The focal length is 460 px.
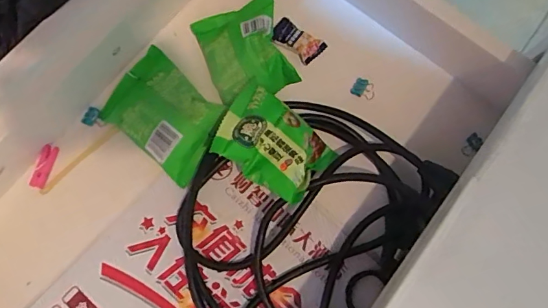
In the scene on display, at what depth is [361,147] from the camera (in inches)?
15.24

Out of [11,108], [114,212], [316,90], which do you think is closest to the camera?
[11,108]

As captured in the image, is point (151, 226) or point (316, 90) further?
point (316, 90)

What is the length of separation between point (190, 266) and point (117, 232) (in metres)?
0.070

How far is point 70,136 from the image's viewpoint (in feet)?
1.241

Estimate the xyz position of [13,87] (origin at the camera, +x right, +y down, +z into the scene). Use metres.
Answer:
(-0.186, -0.048, 0.325)

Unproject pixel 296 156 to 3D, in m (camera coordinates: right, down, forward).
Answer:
(0.017, 0.002, 0.342)

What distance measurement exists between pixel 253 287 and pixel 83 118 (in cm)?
19.8

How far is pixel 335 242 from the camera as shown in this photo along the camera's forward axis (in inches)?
14.46

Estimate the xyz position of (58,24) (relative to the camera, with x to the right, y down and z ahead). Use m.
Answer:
(-0.156, -0.094, 0.330)

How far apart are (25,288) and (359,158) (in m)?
0.284

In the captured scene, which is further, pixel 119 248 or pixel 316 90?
pixel 316 90

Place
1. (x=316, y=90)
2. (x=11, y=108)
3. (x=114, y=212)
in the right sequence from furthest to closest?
(x=316, y=90) → (x=114, y=212) → (x=11, y=108)

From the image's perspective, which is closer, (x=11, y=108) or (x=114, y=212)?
(x=11, y=108)

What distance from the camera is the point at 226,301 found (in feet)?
1.156

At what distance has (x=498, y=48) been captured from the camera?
1.172ft

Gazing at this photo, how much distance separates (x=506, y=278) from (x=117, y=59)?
32.4 centimetres

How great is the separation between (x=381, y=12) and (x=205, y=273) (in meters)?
0.272

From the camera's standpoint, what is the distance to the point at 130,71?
0.381 m

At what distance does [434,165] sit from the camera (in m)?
0.359

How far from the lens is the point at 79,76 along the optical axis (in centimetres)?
35.7

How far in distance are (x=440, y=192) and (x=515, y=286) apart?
9.6 cm

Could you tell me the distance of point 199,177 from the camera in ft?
1.167
